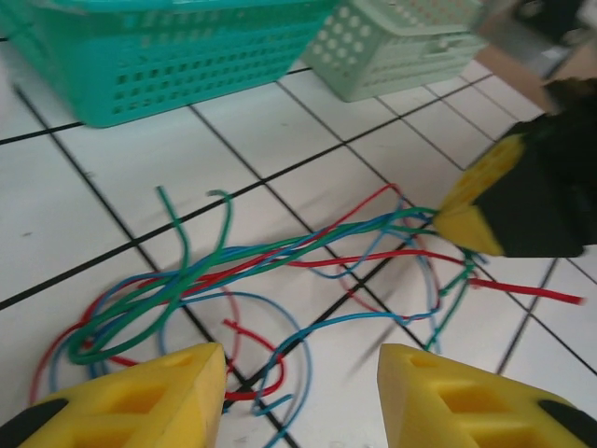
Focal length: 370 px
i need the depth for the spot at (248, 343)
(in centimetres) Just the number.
19.5
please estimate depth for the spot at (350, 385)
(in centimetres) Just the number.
19.9
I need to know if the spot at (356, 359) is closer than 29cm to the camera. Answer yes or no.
Yes.
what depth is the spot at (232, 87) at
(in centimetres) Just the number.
30.5
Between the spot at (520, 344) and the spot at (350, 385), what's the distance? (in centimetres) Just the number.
14.0
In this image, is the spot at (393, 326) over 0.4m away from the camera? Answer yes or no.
No.
